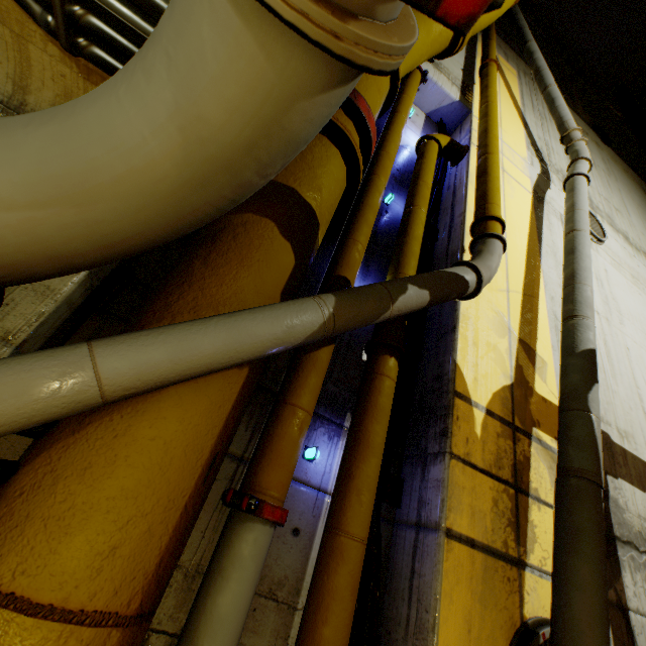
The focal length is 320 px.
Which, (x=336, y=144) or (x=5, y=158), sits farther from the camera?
(x=336, y=144)

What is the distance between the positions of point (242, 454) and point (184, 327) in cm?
107

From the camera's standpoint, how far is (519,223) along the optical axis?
4363 millimetres

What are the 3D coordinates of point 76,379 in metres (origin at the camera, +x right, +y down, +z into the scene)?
(-0.82, 0.19, 1.08)

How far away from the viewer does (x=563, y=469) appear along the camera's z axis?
7.16ft

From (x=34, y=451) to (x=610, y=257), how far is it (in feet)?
25.2

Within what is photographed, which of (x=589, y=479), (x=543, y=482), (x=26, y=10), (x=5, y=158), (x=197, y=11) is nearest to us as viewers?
(x=197, y=11)

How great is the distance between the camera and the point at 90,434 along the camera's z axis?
1177 millimetres

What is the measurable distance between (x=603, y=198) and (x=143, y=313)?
9.31 metres

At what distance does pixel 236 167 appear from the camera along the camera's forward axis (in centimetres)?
100

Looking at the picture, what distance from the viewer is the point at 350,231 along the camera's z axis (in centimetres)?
276

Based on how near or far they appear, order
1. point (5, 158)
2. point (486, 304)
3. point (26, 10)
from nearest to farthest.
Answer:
point (5, 158)
point (26, 10)
point (486, 304)

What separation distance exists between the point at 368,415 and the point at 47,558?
5.27 feet

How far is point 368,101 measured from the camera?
3.26 metres

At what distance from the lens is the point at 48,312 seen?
1475 millimetres

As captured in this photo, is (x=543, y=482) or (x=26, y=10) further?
(x=543, y=482)

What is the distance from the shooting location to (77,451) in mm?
1143

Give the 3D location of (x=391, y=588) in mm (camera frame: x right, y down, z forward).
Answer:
(434, 1695, 2059)

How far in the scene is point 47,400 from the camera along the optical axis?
1038 mm

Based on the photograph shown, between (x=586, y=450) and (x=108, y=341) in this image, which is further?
(x=586, y=450)

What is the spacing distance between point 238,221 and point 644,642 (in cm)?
412

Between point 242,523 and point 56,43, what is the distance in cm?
237

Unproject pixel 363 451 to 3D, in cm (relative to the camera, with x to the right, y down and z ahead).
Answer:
(25, 79, 198)
